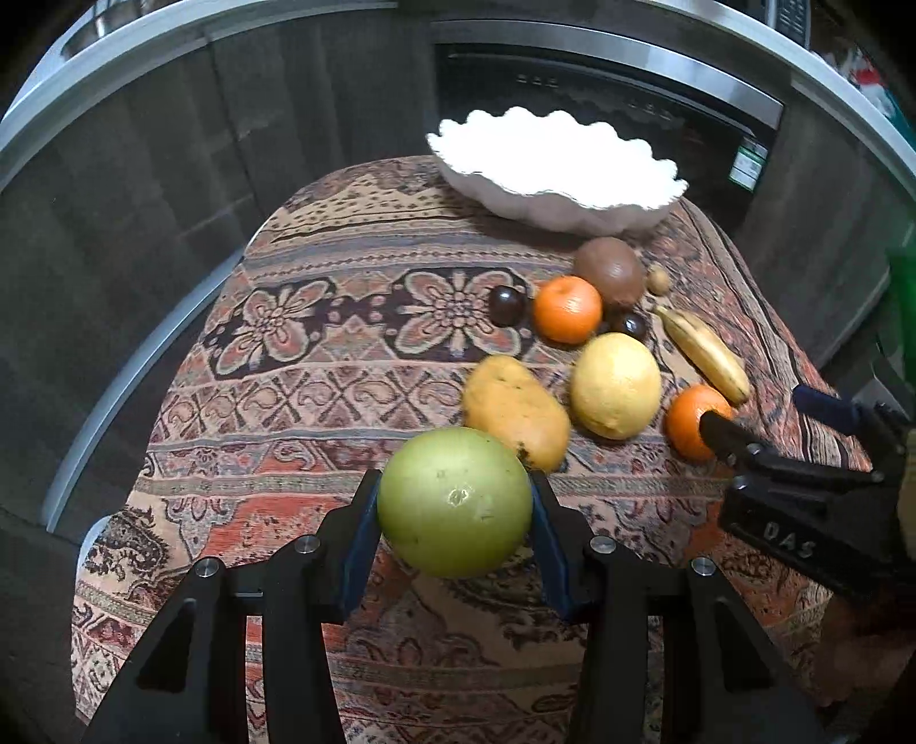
To hold on to the banana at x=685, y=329 for as long as possible while panning, which way should the camera go, right or left? Answer: Right
Which side border of the image, left or right, has less space between it and the banana? Answer: Right
A time-of-flight sensor at the camera times light round trips. Which gives the longer round trip: the green round fruit at x=453, y=491 or the banana? Answer: The banana
